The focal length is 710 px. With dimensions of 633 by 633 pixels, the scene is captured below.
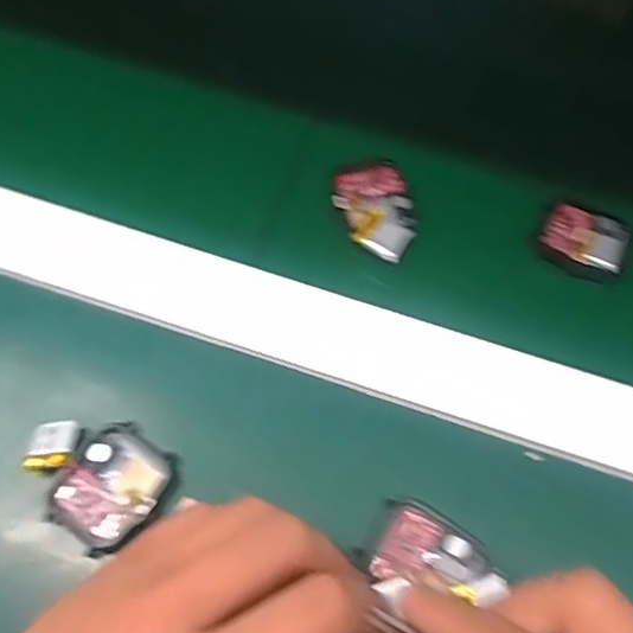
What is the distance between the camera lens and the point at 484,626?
0.203 meters

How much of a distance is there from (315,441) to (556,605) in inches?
14.60

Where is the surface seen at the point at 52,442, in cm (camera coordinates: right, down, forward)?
(-10.7, 5.1, 29.5)

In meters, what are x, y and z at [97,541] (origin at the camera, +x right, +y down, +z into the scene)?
(-0.085, 0.087, 0.280)

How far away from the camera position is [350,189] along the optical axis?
0.354 m

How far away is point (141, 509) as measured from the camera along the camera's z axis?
0.921 ft

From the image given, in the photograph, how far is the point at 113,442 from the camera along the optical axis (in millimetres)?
296

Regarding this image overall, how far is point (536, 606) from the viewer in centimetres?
20.5

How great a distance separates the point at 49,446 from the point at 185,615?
0.365 feet

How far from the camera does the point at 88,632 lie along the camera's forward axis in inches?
8.91

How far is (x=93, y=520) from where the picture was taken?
0.285 m

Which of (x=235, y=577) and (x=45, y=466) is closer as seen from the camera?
(x=235, y=577)

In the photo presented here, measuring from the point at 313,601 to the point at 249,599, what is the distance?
21 mm

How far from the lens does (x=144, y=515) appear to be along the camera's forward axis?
280 millimetres

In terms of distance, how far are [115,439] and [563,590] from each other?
0.599 feet

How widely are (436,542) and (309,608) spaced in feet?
0.282

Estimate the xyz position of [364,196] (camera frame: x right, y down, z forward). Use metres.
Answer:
(0.024, -0.061, 0.353)

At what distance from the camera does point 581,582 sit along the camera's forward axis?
0.666ft

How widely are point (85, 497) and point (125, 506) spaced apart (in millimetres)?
16
